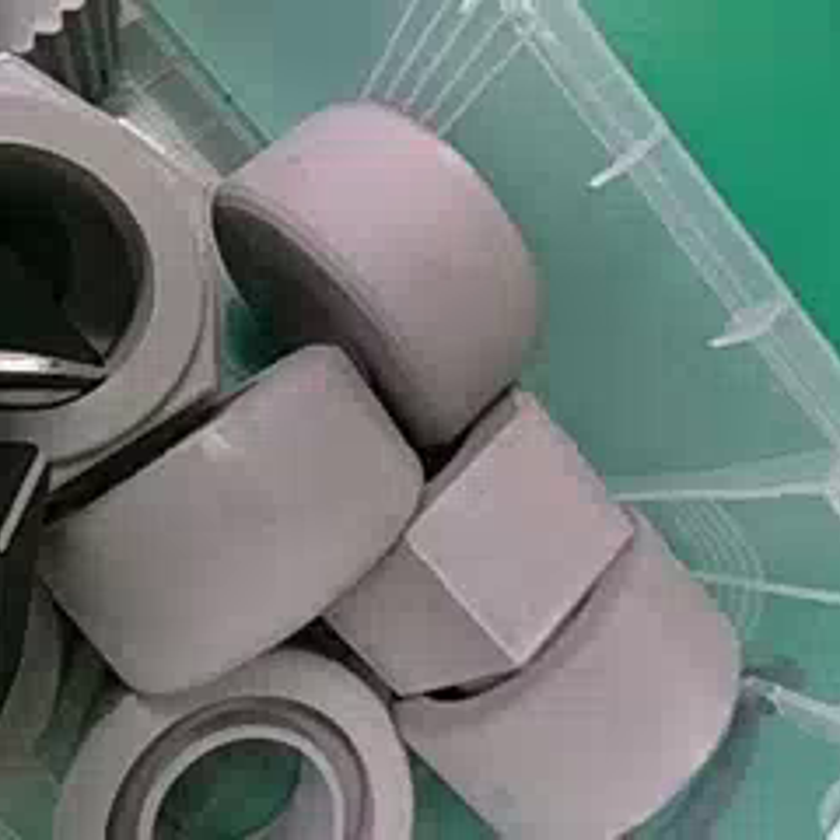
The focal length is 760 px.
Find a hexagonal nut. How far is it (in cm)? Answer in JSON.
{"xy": [467, 600], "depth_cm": 19.4}
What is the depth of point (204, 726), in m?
0.21
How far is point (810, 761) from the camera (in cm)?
18.2
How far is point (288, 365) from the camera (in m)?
0.18
